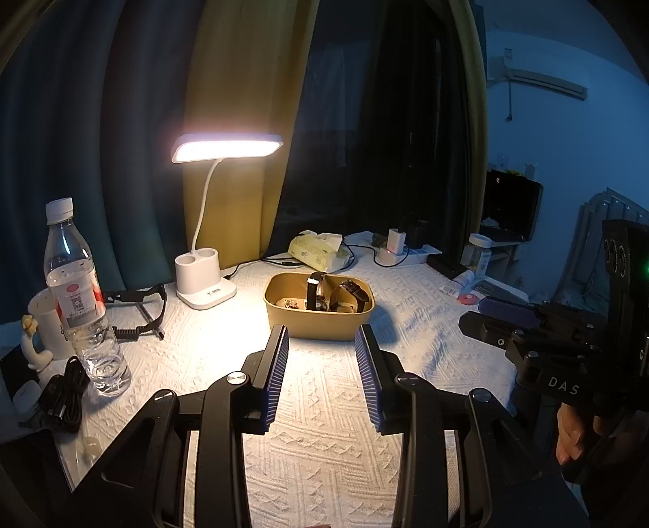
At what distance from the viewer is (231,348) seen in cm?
31.9

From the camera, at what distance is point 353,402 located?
0.843 feet

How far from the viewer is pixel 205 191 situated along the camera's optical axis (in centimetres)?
37.1

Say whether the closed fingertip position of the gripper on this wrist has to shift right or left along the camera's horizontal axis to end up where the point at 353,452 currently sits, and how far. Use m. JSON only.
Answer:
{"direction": "right", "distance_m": 0.032}

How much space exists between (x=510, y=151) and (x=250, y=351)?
222.8cm

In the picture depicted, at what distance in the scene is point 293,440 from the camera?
0.205 meters

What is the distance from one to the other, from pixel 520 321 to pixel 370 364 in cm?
15.9

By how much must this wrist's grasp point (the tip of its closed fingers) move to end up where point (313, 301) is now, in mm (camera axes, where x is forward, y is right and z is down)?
(265, -13, 23)

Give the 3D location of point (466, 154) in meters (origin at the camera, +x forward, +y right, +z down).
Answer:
(0.915, 0.659, -0.503)

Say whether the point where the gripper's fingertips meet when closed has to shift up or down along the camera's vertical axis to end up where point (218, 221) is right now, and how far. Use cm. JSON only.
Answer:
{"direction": "up", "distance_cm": 12.7}

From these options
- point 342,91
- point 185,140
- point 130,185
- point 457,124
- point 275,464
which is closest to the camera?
point 275,464

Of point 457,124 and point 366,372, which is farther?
point 457,124

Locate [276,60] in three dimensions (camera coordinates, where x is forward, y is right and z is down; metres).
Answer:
(0.361, -0.087, -0.400)

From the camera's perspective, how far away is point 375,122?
1178 millimetres

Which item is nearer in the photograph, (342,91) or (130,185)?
(130,185)

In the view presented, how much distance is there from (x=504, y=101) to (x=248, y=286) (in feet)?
7.958

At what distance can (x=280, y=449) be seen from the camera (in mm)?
192

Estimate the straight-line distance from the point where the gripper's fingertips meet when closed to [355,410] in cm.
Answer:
17.9

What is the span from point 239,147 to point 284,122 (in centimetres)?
22.5

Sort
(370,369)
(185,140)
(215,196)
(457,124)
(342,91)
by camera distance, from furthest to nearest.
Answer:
(342,91), (457,124), (215,196), (185,140), (370,369)

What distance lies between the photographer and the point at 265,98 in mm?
396

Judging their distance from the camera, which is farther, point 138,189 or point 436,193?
point 436,193

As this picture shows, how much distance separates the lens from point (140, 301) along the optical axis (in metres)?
0.364

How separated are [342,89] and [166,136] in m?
1.167

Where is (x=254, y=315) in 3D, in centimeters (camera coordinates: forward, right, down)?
(39.9, -11.2, 8.3)

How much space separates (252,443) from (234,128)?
0.488 metres

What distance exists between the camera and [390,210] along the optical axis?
3.979ft
